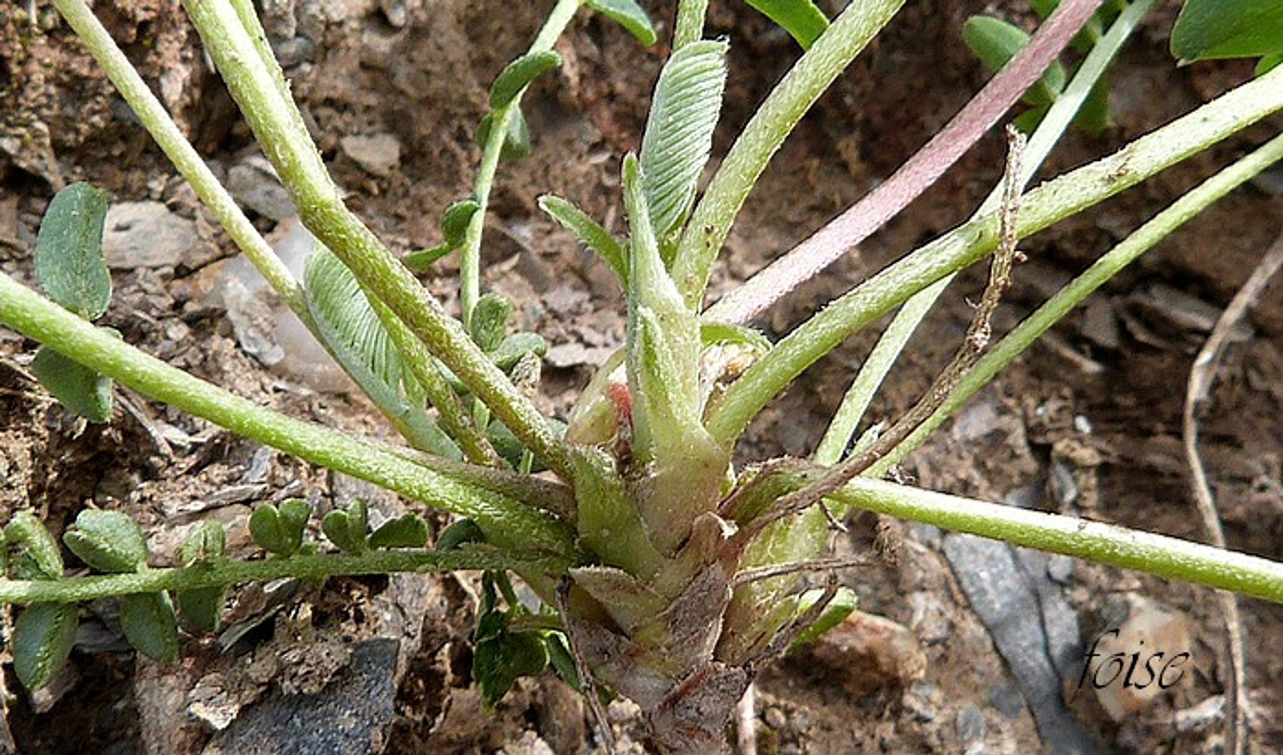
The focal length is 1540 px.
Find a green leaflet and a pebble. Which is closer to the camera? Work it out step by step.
Green leaflet: pixel (680, 131), depth ~ 12.6 cm
Pebble: pixel (153, 239), depth ~ 16.0 cm
Depths: 12.6 < 16.0
Answer: green leaflet
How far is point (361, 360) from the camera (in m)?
0.135
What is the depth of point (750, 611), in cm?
13.4
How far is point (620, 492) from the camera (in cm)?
12.5
